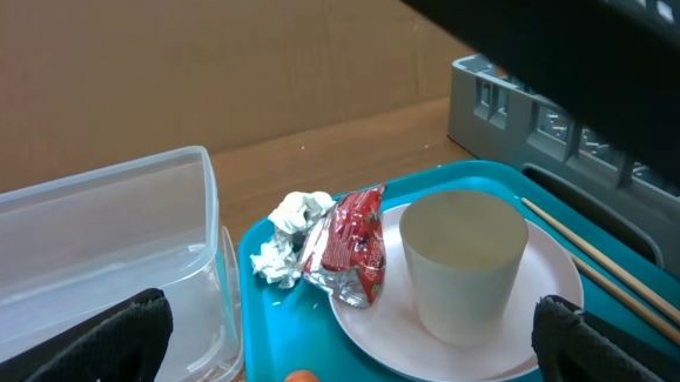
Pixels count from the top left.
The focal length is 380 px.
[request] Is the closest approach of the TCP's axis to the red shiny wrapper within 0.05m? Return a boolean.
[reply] False
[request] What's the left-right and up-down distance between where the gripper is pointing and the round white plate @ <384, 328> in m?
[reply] Right: 0.023m, down: 0.148m.
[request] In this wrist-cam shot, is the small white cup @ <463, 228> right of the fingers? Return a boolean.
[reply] True
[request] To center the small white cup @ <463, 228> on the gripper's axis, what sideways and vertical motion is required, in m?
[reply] Right: 0.067m, down: 0.059m.
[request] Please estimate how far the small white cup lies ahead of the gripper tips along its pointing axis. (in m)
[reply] 0.123m.
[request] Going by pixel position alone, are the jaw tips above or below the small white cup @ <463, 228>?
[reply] Below.
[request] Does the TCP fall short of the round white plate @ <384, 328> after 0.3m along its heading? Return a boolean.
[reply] False
